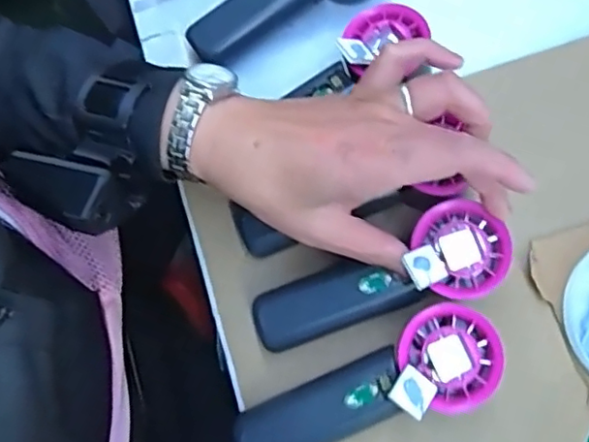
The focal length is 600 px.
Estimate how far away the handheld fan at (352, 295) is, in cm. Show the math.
Endpoints: (252, 305), (511, 237)
Actual span ≈ 15.6 cm
Span in pixels = √((511 - 252)² + (305 - 237)²) = 268 px
Distance = focal length × actual span / span in pixels = 600 × 15.6 / 268 = 34.9 cm
